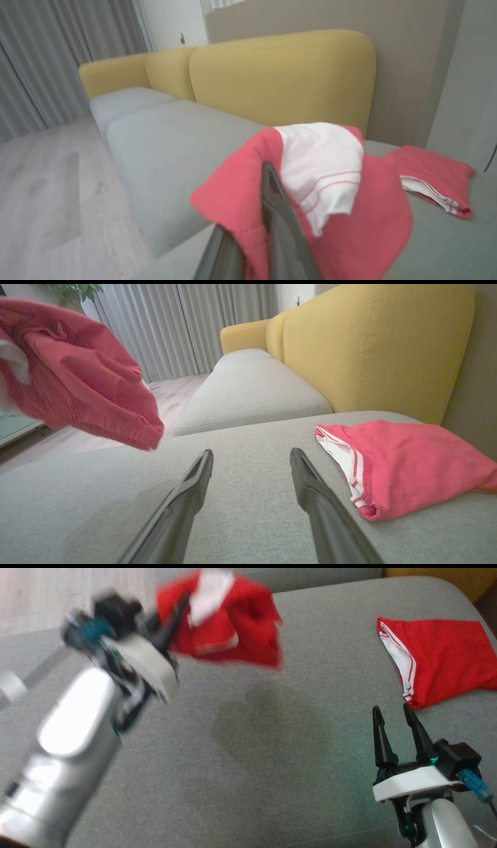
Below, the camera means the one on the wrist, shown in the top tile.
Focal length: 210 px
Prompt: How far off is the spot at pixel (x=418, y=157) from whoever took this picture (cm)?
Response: 45.6 cm

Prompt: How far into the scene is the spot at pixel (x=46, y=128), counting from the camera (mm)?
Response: 2668 mm

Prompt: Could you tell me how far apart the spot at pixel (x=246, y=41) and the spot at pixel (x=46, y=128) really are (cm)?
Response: 311.8 cm

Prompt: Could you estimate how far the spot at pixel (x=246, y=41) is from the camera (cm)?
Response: 102.1 cm

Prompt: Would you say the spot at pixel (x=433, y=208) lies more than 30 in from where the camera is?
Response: no

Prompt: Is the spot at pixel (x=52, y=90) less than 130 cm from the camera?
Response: no

